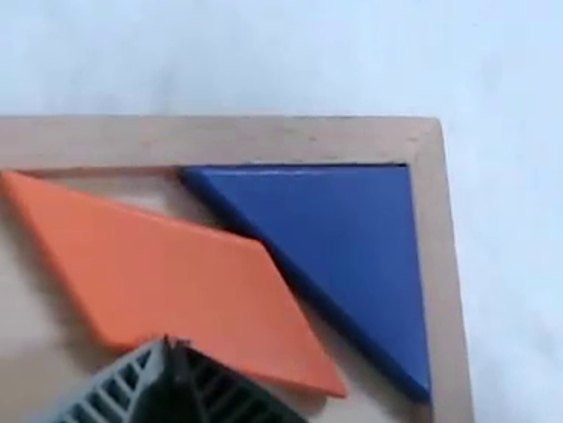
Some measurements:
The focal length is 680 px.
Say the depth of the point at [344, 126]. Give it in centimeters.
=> 15.5 cm
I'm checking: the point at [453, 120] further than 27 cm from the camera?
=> no
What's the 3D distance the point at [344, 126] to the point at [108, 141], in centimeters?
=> 5.2 cm
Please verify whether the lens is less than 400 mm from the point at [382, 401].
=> yes
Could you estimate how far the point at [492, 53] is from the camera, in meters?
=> 0.172 m
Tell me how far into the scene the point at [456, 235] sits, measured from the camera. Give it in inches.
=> 6.3 in
